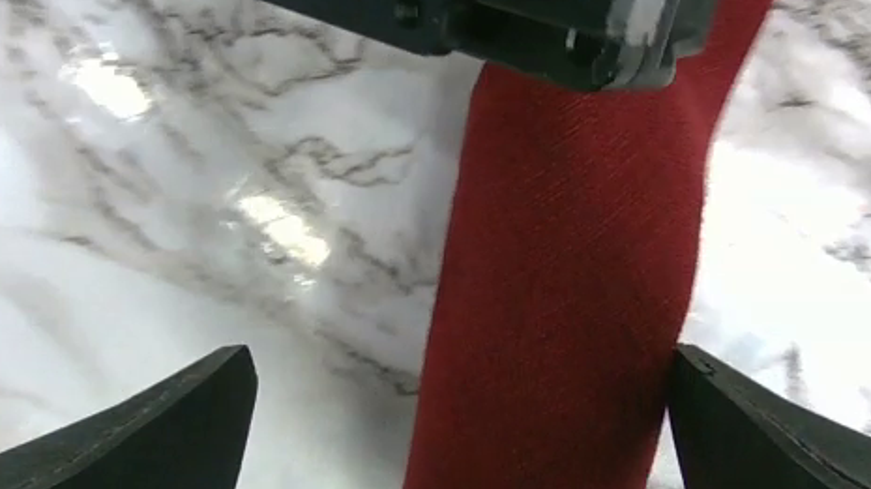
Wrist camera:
(1) How far does the camera sit from the roll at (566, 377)? Answer in a sentence.
Solution: The distance between the camera and the roll comes out to 140 mm.
(2) Gripper needs to go left or right to reach the roll? Answer in a sentence.
Solution: To grasp the roll, the jaws have to slide right.
